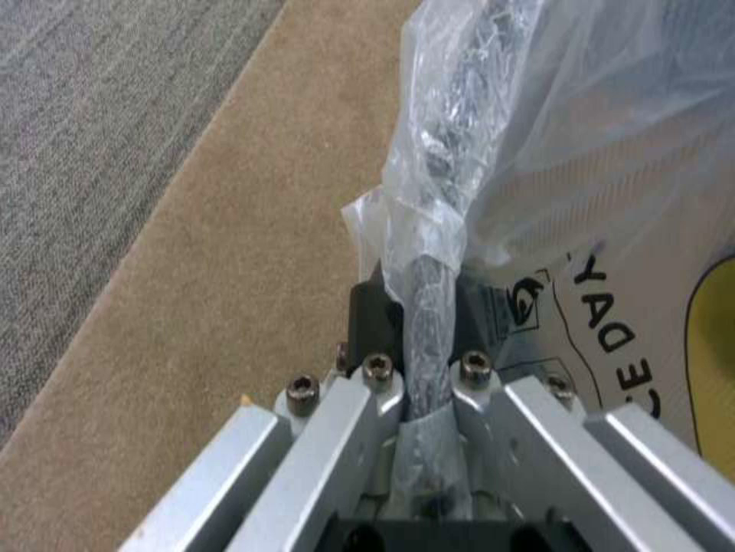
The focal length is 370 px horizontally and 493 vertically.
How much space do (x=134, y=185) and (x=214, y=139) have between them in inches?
4.11

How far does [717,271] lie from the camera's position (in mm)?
184

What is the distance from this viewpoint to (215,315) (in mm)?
408

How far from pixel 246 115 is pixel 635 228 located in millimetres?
461

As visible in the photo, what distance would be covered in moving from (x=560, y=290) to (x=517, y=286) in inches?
0.98

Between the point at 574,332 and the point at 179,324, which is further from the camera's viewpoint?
the point at 179,324

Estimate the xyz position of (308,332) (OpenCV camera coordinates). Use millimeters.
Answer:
(-67, 45, 417)

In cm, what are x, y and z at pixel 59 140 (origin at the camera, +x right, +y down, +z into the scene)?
(-38.3, -12.8, 45.8)

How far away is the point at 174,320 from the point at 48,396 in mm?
120

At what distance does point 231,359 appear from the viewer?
39.4 cm

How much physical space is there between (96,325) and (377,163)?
35.8cm

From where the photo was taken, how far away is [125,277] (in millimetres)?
407

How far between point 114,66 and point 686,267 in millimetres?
641

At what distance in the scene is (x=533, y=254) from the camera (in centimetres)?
23.4

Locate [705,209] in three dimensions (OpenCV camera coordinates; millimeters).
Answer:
(163, -25, 181)

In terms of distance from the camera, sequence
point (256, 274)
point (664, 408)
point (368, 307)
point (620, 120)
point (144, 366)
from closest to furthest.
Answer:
point (368, 307), point (620, 120), point (664, 408), point (144, 366), point (256, 274)

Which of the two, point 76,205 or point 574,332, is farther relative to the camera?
point 76,205

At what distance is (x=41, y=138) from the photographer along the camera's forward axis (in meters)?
0.46

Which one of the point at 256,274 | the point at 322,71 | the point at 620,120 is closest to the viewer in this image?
the point at 620,120

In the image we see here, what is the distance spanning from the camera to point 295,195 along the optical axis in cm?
47.7

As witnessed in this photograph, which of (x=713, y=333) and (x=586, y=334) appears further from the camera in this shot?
(x=586, y=334)

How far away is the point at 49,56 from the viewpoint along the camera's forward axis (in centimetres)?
49.8

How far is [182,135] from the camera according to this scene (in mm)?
490
